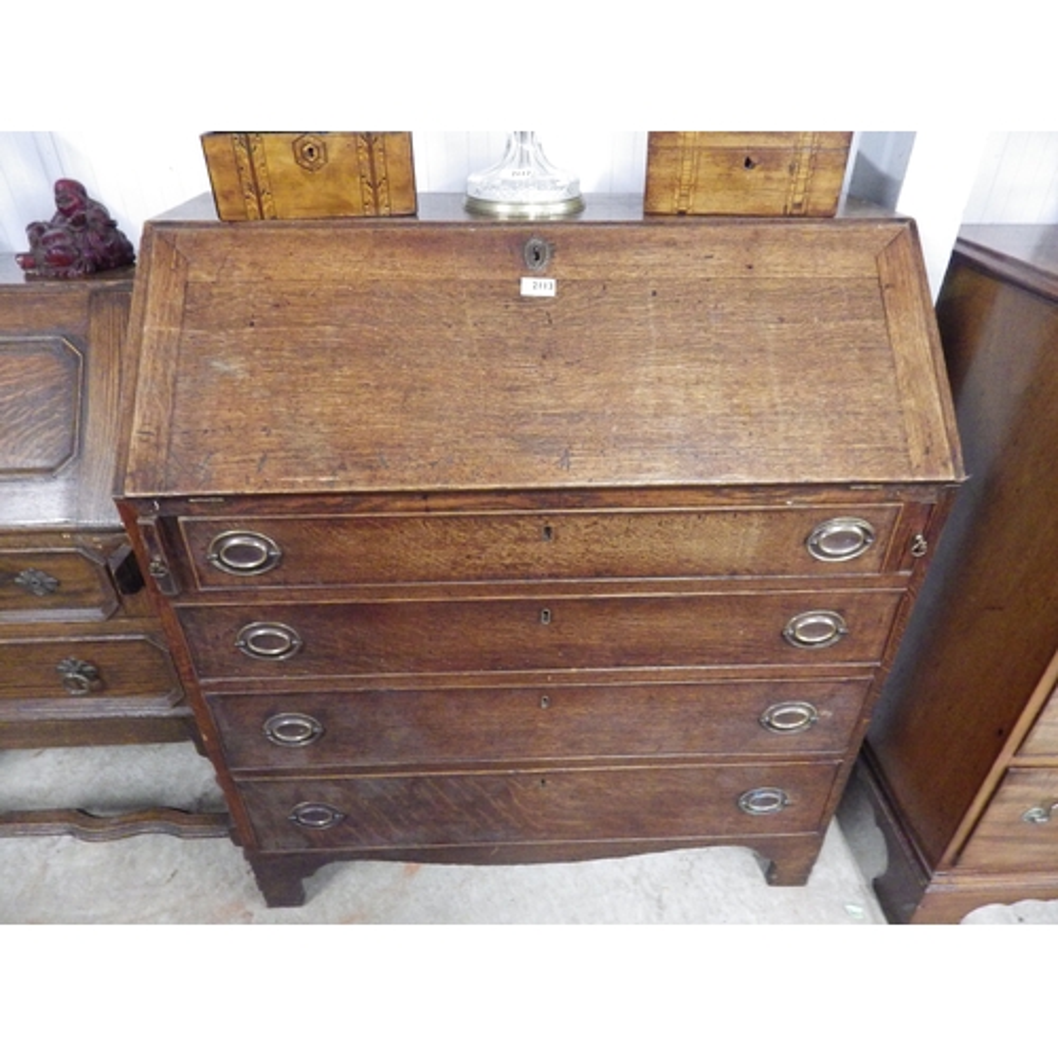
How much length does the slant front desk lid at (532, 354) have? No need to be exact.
Roughly 899 mm

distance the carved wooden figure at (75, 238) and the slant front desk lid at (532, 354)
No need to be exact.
Roughly 700 mm

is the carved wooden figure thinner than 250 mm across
Yes

